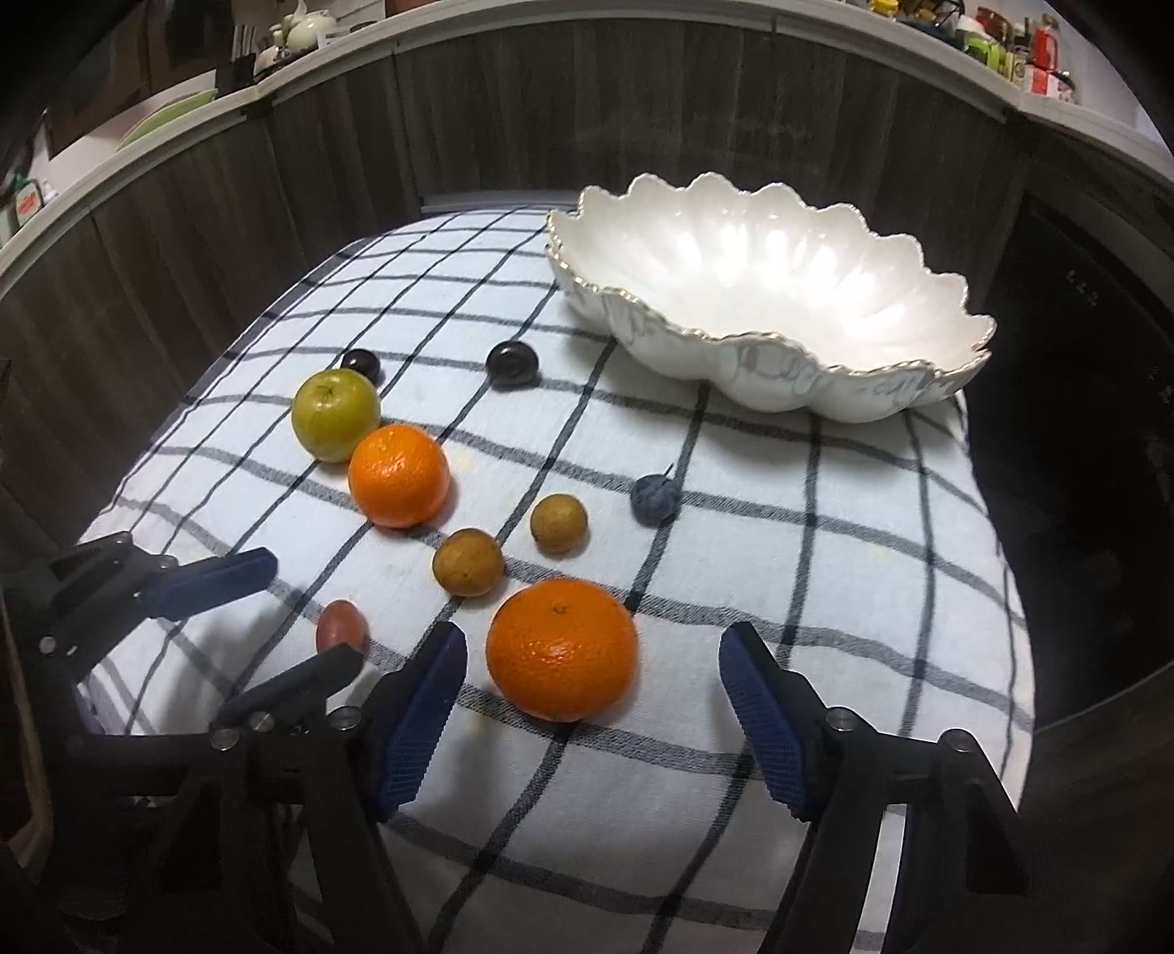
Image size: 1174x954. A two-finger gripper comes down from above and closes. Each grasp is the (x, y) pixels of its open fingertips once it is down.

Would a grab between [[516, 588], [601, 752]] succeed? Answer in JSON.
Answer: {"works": true}

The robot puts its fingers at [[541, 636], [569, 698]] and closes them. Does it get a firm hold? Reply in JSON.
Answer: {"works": false, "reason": "too_narrow"}

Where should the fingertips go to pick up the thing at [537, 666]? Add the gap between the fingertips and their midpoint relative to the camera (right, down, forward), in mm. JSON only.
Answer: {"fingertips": [[467, 690], [662, 625]], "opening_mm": 69, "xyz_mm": [-9, 50, 142]}

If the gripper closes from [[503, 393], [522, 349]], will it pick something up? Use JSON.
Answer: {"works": true}

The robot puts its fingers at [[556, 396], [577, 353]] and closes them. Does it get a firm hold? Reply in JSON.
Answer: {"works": false, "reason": "misses"}

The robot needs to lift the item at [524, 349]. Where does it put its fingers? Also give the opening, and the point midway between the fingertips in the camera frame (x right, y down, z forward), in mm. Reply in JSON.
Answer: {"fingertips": [[457, 365], [576, 371]], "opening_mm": 71, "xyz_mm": [-44, -76, 239]}

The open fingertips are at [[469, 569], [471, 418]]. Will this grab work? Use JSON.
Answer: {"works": false, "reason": "slips"}

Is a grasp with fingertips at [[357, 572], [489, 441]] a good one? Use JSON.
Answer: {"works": true}

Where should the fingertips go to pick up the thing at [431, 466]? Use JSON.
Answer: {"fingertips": [[343, 528], [468, 452]]}

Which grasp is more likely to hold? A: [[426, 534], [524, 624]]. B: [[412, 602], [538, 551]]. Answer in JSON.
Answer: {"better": "B", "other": "blocked"}

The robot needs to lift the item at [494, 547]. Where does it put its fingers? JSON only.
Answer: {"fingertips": [[418, 604], [529, 542]]}

